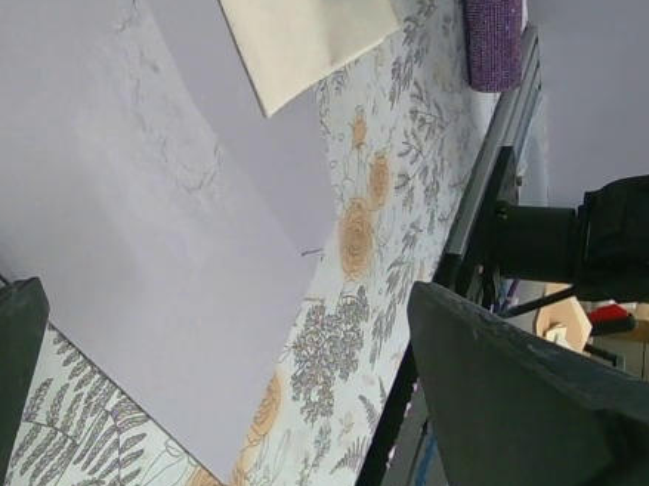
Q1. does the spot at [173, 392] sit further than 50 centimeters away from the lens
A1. no

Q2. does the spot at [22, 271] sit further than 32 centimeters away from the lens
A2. no

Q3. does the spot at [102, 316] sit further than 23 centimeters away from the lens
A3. no

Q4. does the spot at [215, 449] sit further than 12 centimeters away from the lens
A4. yes

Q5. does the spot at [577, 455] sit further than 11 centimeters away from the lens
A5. no

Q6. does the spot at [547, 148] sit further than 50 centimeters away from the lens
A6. yes

